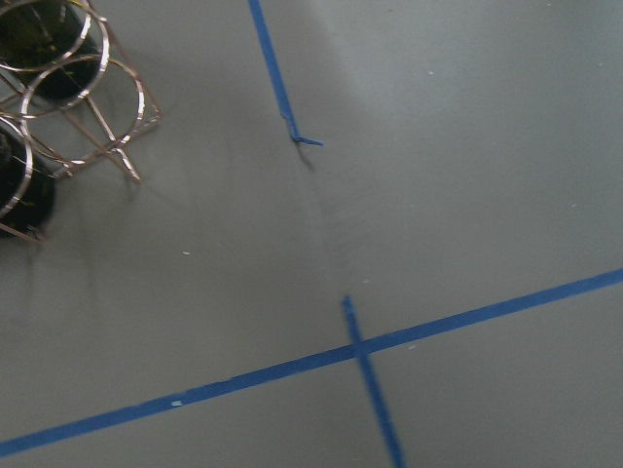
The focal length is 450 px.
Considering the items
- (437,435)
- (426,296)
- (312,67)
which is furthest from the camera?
(312,67)

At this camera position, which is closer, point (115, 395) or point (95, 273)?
point (115, 395)

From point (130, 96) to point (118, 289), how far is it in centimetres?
16.7

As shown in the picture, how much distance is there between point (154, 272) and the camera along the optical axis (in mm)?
344

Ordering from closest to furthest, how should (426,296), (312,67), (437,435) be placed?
1. (437,435)
2. (426,296)
3. (312,67)

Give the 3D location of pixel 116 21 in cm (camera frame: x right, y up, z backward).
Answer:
(-17.7, 19.4, -40.9)

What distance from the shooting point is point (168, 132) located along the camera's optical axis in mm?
378

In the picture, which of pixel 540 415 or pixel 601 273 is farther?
pixel 601 273

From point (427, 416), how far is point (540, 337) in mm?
103

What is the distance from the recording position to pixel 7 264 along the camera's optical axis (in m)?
0.34

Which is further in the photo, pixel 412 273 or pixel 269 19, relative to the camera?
pixel 269 19

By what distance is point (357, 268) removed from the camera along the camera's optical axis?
0.35 m

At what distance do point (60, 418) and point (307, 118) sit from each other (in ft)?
0.96

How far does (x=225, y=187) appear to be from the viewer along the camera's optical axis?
36.5 cm

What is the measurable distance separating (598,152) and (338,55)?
235 millimetres

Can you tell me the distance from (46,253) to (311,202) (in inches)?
8.19

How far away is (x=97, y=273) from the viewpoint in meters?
0.34

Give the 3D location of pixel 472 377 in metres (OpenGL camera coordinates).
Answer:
(0.115, -0.101, -0.325)

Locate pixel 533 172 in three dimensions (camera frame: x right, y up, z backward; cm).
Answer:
(18.2, 5.3, -37.1)

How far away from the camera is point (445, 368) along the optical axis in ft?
1.07

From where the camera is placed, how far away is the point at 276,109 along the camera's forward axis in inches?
15.16

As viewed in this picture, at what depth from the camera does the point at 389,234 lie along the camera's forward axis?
0.35 meters

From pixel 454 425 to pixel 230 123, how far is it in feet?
0.95
